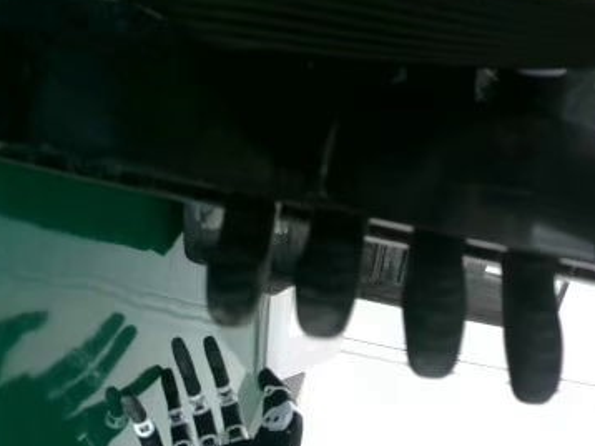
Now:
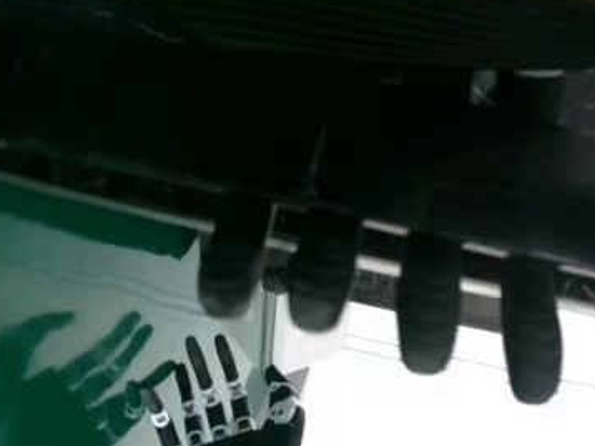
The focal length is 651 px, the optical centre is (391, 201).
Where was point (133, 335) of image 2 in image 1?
[116, 338]
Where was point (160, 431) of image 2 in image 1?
[144, 442]
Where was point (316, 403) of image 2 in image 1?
[313, 409]
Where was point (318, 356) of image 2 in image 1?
[317, 358]
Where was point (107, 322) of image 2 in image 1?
[88, 324]
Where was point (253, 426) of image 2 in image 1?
[245, 435]
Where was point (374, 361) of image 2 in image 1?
[378, 364]
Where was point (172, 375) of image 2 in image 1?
[157, 381]
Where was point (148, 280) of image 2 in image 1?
[133, 278]
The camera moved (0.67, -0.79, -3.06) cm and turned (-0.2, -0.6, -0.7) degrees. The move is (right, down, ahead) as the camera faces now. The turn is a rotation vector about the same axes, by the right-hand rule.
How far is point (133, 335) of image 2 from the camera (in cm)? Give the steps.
Same point in image 1: (116, 338)
Lens distortion: too large to triangulate
Estimated depth ≈ 37.9 cm
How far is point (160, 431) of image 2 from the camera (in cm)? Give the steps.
Same point in image 1: (144, 442)
Lens distortion: too large to triangulate
Estimated depth ≈ 39.3 cm
